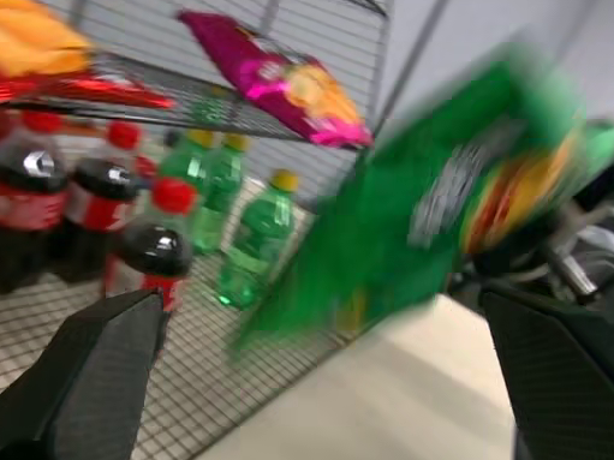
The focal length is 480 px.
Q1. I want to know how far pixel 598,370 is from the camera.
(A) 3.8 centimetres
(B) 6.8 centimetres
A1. (B) 6.8 centimetres

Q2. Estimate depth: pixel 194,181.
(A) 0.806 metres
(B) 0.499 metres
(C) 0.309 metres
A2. (B) 0.499 metres

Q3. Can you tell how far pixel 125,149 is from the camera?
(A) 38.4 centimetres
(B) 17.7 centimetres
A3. (A) 38.4 centimetres

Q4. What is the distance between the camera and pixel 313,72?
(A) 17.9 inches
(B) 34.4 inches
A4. (A) 17.9 inches

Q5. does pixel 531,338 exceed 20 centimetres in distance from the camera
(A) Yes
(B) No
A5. (B) No

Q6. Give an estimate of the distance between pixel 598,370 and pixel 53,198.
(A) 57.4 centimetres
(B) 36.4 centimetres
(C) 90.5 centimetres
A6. (B) 36.4 centimetres

